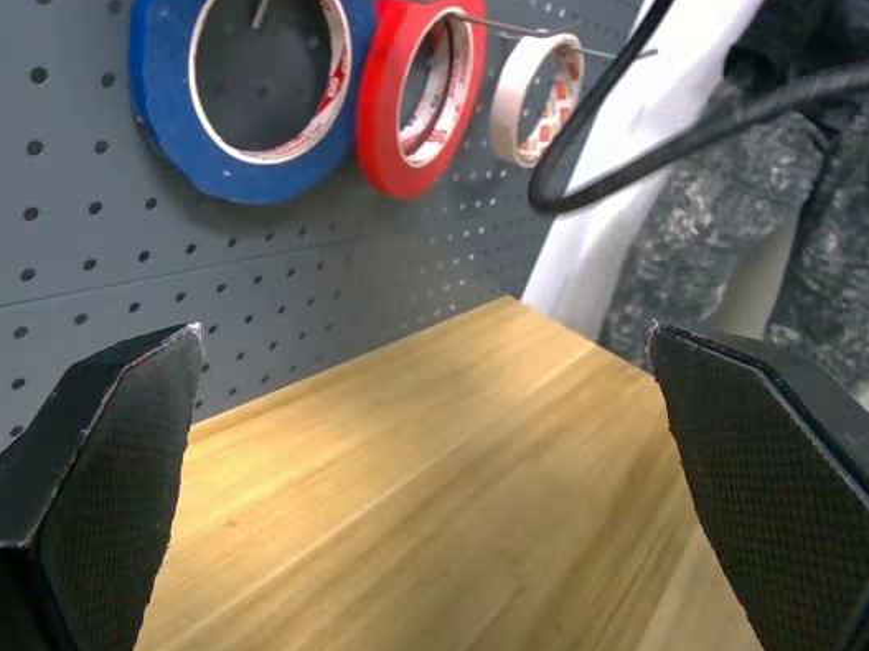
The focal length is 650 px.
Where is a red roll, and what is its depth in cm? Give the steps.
Location: (406, 159)
Endpoints: (392, 197), (440, 0)
Apparent size = √((440 - 392)² + (197 - 0)²) = 203 px
Actual size ≈ 10.0 cm
Distance = focal length · actual size / apparent size = 650 · 10.0 / 203 = 32.0 cm
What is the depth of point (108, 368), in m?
0.08
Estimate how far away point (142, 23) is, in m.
0.22
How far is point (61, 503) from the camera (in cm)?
6.1
